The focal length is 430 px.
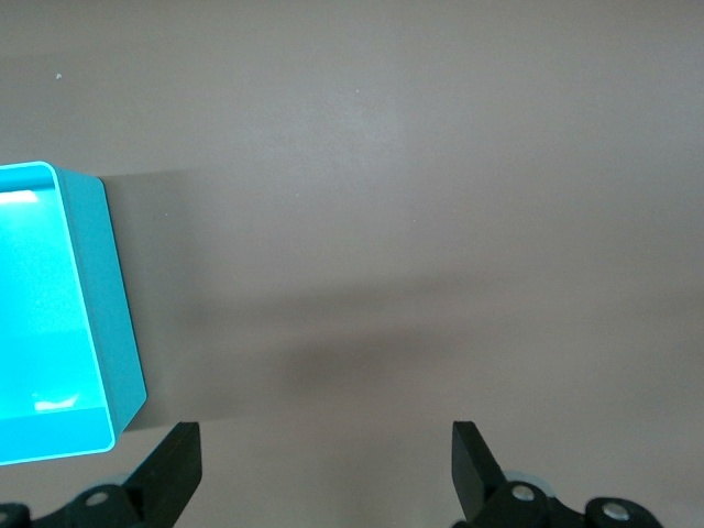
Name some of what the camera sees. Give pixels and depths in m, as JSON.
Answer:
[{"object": "turquoise bin", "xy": [66, 319], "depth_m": 0.554}]

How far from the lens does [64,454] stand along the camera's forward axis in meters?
0.49

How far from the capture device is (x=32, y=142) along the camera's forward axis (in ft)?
1.69

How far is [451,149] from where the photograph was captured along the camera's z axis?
526 mm

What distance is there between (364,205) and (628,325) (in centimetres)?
39.0

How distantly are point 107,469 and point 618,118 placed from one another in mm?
824

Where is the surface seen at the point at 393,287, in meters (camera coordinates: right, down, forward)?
(0.049, 0.025, 0.555)

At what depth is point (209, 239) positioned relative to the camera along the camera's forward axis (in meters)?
0.54

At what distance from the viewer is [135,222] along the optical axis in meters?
0.53

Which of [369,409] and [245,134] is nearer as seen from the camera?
[245,134]

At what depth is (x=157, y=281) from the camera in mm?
548

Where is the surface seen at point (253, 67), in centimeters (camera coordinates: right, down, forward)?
(-12.1, -24.0, 50.5)

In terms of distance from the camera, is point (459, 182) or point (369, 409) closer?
point (459, 182)

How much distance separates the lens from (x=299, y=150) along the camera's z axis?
0.52 metres

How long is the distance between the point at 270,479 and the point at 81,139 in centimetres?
51.0

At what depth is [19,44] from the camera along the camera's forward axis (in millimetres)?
496

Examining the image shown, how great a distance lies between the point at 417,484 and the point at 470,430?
53.4cm
